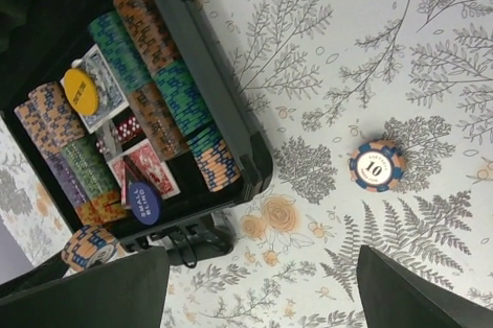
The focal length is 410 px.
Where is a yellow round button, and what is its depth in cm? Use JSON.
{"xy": [79, 85], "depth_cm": 41.3}
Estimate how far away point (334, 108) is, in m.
0.323
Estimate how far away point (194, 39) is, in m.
0.327
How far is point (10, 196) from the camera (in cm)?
70.7
